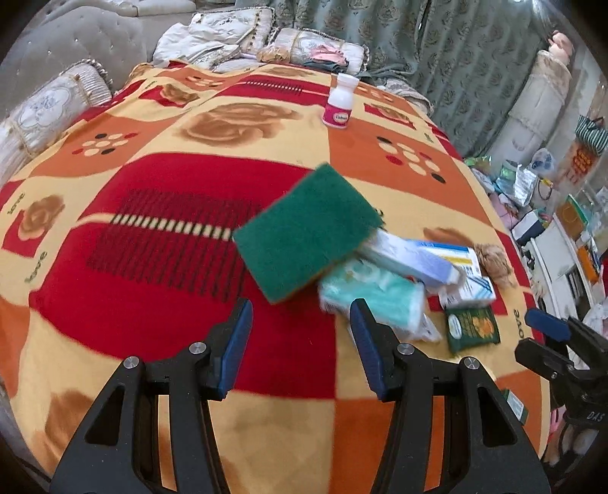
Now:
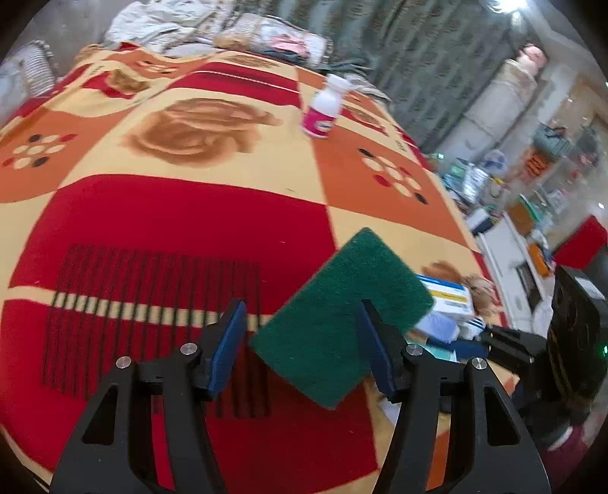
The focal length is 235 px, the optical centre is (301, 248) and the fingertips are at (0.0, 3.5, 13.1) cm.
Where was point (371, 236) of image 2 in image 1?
[327, 167]
